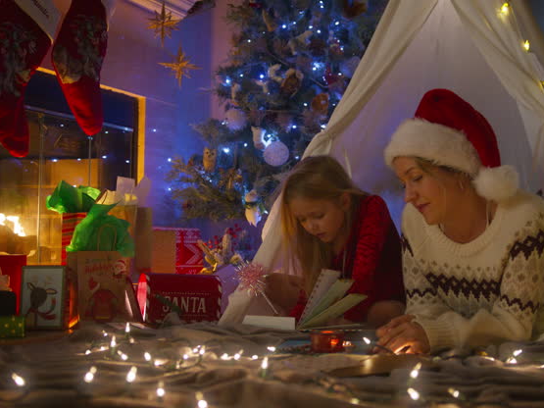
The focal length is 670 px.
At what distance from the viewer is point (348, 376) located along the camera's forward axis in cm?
165

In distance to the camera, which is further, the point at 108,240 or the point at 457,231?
the point at 108,240

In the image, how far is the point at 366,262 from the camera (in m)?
2.56

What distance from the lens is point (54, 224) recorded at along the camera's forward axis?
4030 mm

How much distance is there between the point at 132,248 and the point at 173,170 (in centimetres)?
180

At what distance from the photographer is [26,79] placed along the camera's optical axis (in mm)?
3325

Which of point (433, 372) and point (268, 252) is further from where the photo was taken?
point (268, 252)

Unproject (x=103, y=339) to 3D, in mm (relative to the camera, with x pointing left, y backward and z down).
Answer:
(558, -2241, 451)

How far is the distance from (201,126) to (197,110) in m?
0.96

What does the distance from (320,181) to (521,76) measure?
90 cm

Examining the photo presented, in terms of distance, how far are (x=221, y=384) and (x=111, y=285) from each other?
4.68 ft

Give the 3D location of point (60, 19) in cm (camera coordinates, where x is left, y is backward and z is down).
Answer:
(125, -401, -109)

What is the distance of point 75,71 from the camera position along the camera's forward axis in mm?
3539

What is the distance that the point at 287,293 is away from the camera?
9.27 feet

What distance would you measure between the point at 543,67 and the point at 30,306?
2.26 meters

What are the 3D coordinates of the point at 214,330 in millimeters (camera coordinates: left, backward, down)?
(198, -2299, 432)

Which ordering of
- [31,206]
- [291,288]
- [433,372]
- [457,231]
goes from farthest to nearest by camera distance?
[31,206], [291,288], [457,231], [433,372]

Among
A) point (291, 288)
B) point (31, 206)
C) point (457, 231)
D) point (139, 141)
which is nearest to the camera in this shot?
point (457, 231)

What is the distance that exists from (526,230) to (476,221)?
0.21 m

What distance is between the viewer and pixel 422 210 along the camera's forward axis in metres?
2.24

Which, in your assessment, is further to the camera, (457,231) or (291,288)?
(291,288)

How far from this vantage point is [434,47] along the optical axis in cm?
326

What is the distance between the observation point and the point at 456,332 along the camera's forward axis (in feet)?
6.53
